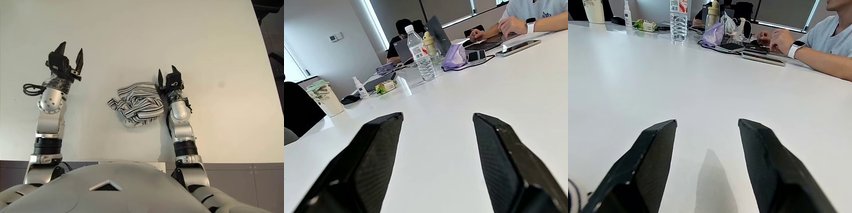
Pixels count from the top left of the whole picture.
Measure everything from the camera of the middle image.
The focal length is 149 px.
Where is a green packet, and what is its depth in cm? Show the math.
Location: (386, 86)
Opposite edges: (375, 91), (395, 83)
Size in the image = sqrt((395 - 375)^2 + (91 - 83)^2) = 22 px
Actual size: about 9.9 cm
Distance = focal length * actual size / size in the image = 149 * 9.9 / 22 = 67.1 cm
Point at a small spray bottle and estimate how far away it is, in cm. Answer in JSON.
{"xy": [360, 88], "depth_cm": 74.3}
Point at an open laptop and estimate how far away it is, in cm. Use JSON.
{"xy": [437, 30], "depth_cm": 81.6}
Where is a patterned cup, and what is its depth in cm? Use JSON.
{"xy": [327, 97], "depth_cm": 62.9}
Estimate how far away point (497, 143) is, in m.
0.066
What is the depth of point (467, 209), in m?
0.151
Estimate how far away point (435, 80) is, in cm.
63.4
